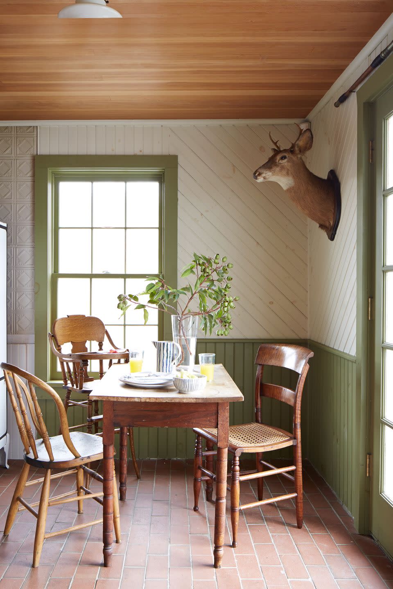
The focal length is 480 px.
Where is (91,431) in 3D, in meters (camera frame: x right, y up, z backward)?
(-0.79, -1.03, -3.62)

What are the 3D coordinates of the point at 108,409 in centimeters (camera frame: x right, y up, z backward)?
(-46, -60, -250)

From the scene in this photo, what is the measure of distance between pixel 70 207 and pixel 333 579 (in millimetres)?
3491

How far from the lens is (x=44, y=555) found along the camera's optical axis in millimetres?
2658

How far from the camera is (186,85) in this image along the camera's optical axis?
3.48 meters

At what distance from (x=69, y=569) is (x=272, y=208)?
311 centimetres

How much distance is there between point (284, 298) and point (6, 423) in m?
2.65

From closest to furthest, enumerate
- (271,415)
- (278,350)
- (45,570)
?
(45,570), (278,350), (271,415)

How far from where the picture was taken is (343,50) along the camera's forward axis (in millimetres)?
2955

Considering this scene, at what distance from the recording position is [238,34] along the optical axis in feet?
9.03

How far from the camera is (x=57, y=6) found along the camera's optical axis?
2.50 m

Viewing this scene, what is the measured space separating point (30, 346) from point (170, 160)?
206 cm

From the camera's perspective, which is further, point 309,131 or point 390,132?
point 309,131

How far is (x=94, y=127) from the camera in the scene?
4.28 meters

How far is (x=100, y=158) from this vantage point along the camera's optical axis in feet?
13.9

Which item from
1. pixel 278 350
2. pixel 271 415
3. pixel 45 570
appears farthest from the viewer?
pixel 271 415

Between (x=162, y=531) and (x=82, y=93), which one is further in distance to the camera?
(x=82, y=93)

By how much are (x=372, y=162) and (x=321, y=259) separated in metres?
1.11

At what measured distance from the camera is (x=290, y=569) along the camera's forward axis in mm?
2543

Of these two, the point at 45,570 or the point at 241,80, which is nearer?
the point at 45,570

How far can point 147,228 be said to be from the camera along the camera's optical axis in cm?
438

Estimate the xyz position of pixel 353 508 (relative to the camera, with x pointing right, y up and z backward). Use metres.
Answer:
(1.01, -1.39, -3.11)

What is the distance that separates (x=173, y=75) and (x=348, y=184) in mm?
1417
